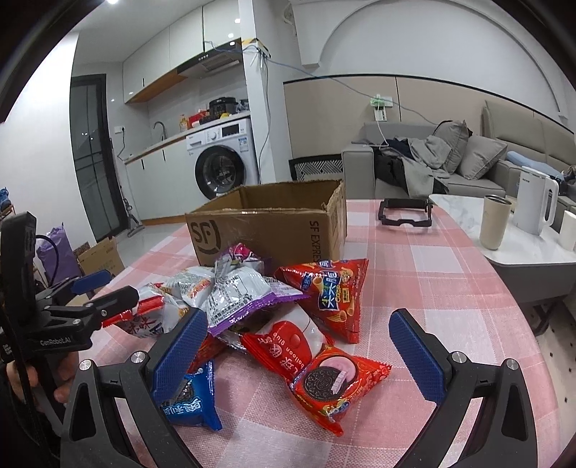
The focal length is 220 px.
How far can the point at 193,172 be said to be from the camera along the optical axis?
1.911 metres

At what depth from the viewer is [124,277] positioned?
39.6 centimetres

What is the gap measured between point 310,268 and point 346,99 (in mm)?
2166

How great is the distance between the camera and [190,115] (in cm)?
207.5

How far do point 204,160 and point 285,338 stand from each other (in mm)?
1985

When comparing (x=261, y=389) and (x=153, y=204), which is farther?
(x=153, y=204)

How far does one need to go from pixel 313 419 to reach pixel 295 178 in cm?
229.2

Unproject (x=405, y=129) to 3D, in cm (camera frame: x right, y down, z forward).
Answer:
(98.7, -110.5, 165.1)

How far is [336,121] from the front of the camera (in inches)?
74.36

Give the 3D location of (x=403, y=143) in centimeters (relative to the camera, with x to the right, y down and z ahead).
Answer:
(82.8, -83.4, 146.2)

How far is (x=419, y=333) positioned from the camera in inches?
3.12

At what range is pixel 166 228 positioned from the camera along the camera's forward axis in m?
2.295

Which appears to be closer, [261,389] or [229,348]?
[261,389]

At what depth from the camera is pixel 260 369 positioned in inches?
7.68

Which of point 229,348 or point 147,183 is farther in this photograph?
point 147,183

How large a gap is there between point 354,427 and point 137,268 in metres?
0.537

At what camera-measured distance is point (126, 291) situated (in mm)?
155
